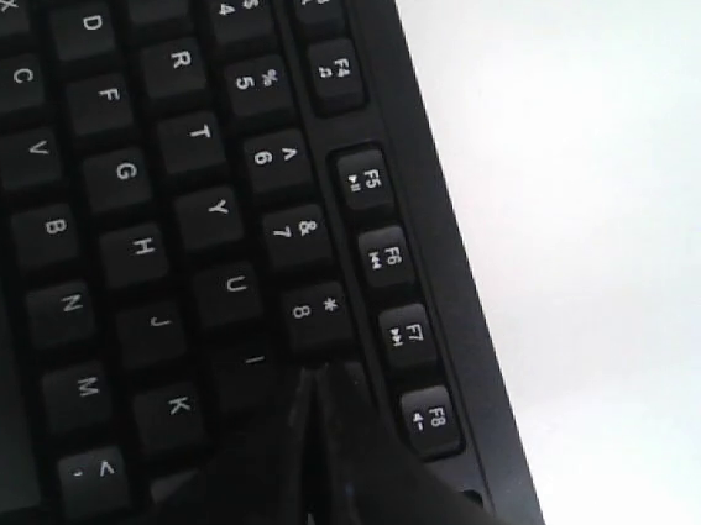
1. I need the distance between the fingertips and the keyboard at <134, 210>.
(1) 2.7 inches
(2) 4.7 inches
1
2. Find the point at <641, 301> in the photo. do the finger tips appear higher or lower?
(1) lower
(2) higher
1
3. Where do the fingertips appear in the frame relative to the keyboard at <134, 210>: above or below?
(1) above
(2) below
2
